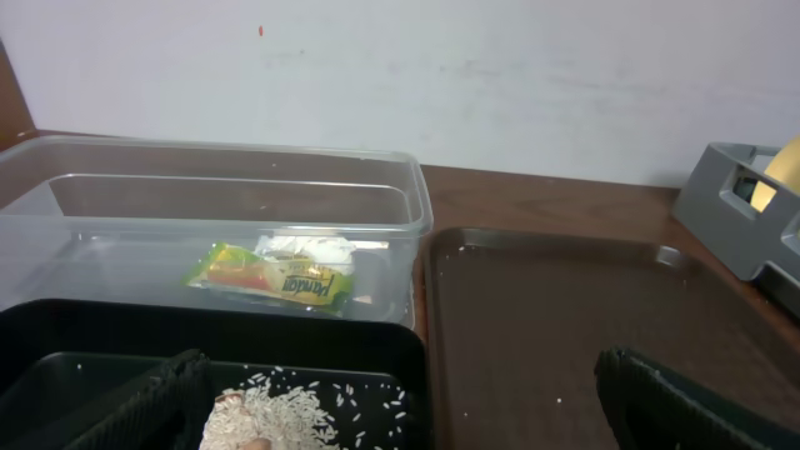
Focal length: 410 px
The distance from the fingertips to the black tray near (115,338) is 26.8 centimetres.
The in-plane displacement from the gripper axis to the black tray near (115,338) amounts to 19.6 centimetres left and 11.7 centimetres down.
